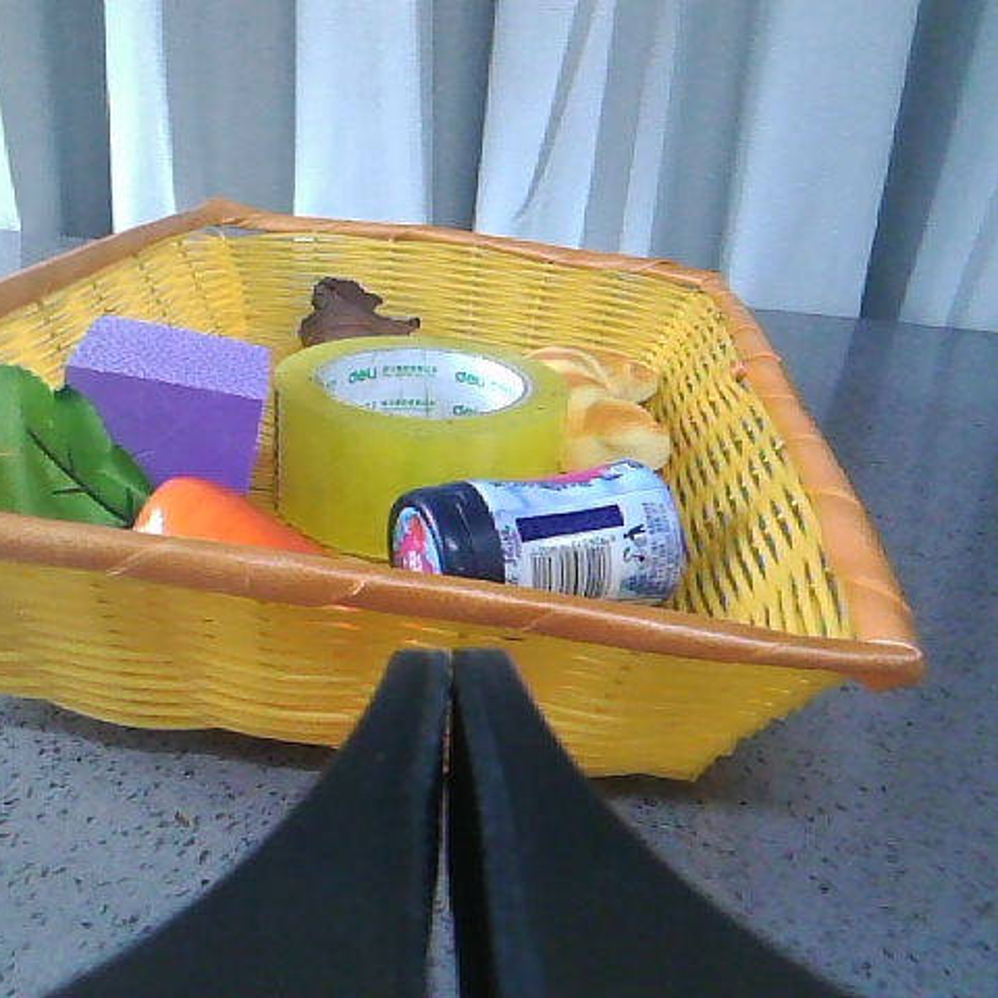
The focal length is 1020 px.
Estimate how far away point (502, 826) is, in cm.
7.7
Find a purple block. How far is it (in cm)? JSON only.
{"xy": [171, 396], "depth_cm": 31.9}
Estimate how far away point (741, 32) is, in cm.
68.1
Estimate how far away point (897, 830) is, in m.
0.273
